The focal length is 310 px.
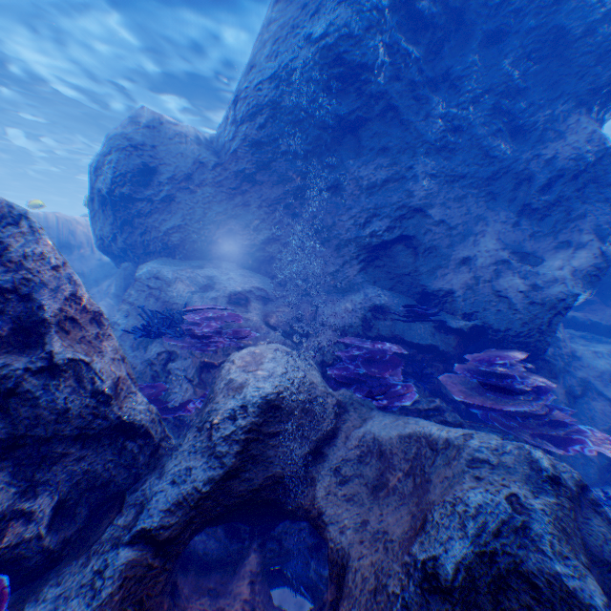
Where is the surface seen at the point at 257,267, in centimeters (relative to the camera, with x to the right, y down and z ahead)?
(-120, -94, 762)

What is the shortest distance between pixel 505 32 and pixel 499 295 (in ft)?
17.7

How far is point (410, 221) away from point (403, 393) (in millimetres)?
3793

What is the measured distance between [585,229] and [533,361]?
284 cm

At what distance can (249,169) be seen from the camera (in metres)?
6.82

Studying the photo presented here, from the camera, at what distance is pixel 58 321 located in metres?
2.98

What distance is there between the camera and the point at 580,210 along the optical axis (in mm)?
6059

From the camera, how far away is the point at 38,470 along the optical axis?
275 centimetres

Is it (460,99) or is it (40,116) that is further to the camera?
(40,116)

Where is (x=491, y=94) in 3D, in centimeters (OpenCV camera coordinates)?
(396, -451, 651)

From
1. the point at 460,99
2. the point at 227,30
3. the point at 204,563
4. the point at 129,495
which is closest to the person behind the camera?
the point at 129,495

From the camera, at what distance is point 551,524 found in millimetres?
2145

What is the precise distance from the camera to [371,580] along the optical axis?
7.92ft

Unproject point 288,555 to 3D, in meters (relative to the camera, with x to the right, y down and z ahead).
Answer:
(-0.23, 3.41, 4.18)

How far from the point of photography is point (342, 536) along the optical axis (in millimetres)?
2982

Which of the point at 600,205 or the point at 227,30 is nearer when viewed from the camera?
the point at 600,205

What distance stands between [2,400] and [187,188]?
569 cm

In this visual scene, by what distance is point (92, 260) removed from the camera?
33.8 feet

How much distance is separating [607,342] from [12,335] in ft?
36.3

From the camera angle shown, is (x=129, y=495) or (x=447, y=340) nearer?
(x=129, y=495)

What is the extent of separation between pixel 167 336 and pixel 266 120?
4872mm

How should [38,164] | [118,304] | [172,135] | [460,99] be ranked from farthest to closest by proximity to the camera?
1. [38,164]
2. [118,304]
3. [172,135]
4. [460,99]

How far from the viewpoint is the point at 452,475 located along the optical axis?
2750 mm
